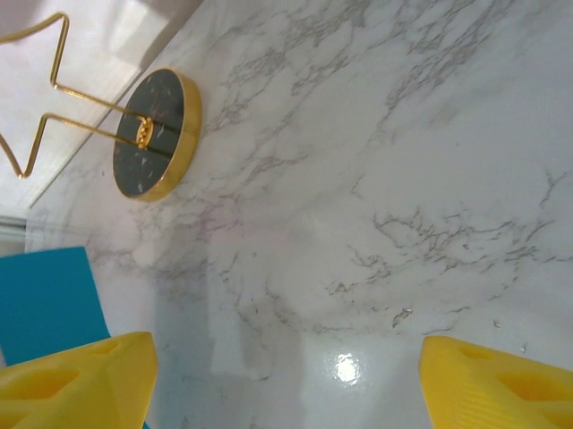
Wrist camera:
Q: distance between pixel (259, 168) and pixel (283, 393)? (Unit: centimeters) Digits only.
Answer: 17.6
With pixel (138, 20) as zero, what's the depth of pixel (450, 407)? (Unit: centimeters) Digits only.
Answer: -34.0
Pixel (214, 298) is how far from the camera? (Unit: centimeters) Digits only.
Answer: 31.0
